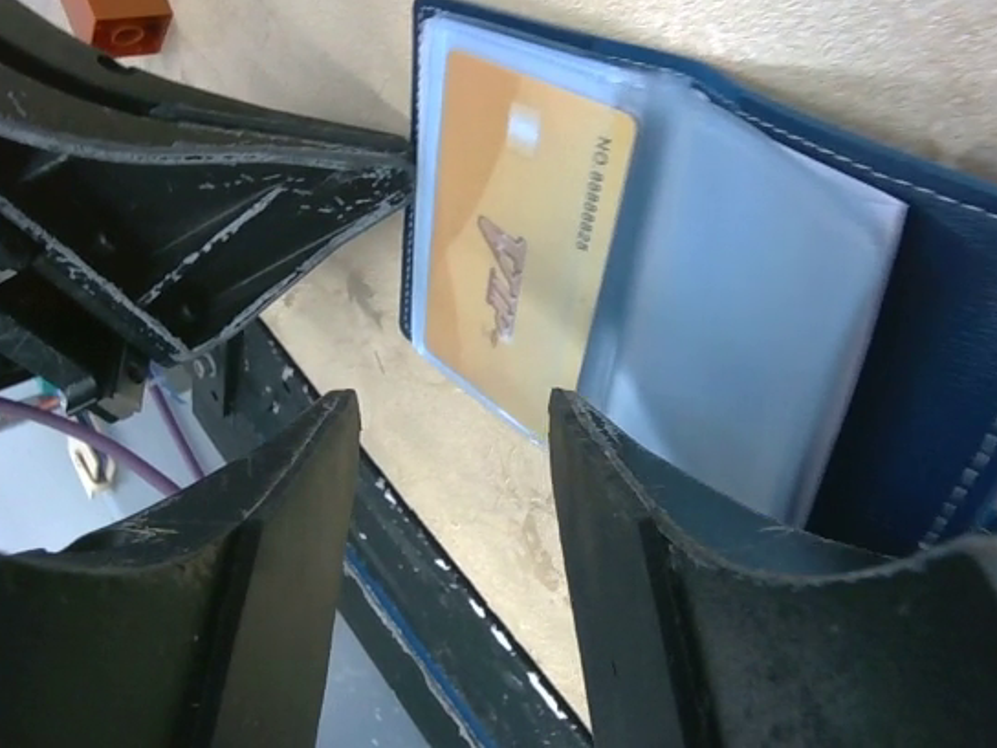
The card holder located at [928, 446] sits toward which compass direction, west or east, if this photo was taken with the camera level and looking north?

east

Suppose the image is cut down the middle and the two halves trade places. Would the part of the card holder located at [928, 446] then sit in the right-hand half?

no

